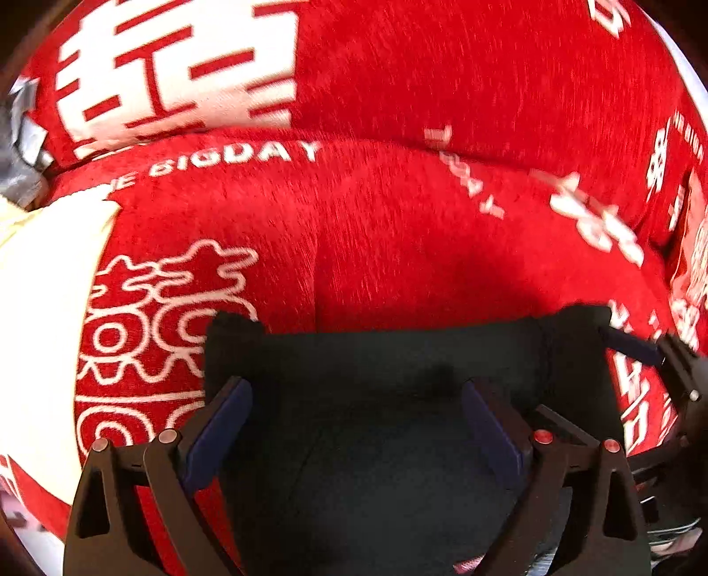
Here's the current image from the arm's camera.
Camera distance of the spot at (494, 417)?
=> 8.1 centimetres
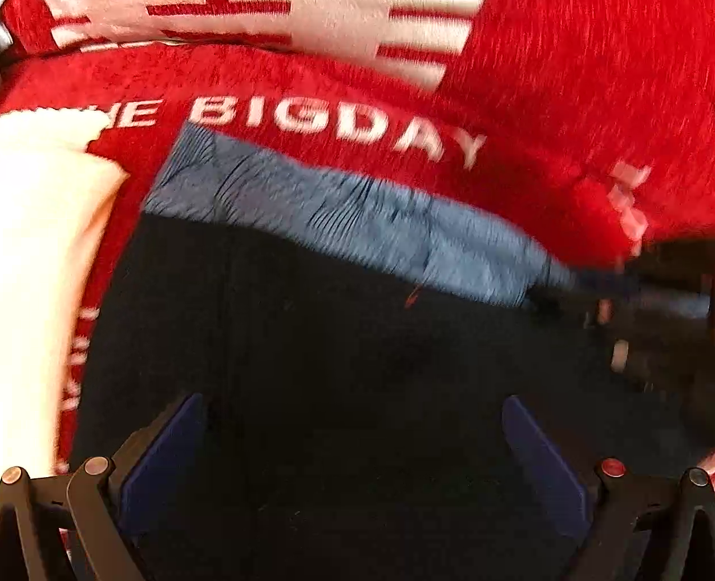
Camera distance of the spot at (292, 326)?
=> 14.4 centimetres
